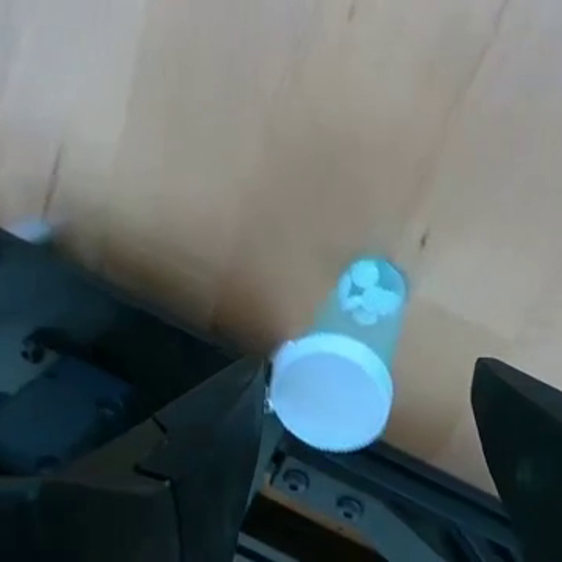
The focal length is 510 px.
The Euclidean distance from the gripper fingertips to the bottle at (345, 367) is 0.5 cm.
